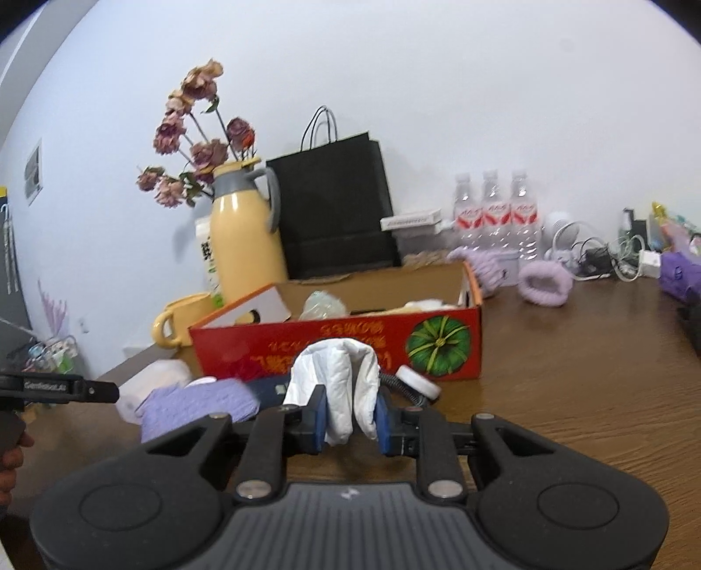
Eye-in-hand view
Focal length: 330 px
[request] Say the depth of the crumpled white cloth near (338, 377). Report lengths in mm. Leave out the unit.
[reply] 128
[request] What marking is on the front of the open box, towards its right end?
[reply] There is a round green design with lighter lines spreading out from its middle.
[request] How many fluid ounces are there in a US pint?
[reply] There are 16 US fluid ounces in a US pint.
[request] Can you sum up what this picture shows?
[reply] A robot gripper holds a white cloth over a cluttered wooden table with an open box, a yellow jug of flowers, a black bag and some water bottles against a pale wall.
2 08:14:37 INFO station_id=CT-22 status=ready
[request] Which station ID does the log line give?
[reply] The log line gives the station ID as CT-22.
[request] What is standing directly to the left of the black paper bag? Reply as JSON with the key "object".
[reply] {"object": "yellow jug with a grey handle"}
